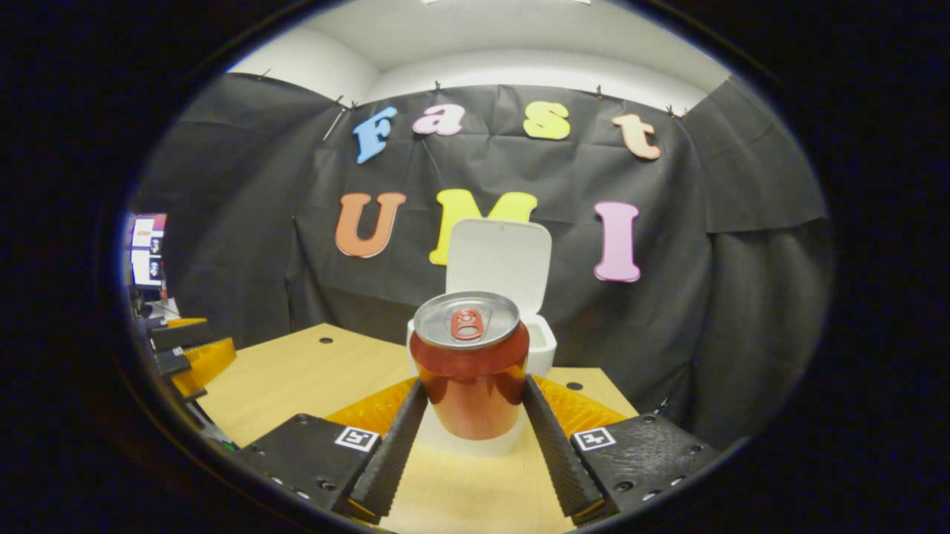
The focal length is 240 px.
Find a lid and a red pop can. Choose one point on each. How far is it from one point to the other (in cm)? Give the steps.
Lid: at (499, 249), depth ≈ 43.5 cm
Red pop can: at (470, 336), depth ≈ 10.4 cm
Difference across the image ≈ 9.7 cm
Depth difference = 43.5 - 10.4 = 33.1 cm
Distance = sqrt(difference across the image^2 + depth difference^2) = sqrt(9.7^2 + 33.1^2) = 34.5 cm
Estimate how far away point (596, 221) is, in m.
0.696
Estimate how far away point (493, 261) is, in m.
0.441
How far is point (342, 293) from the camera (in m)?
0.850
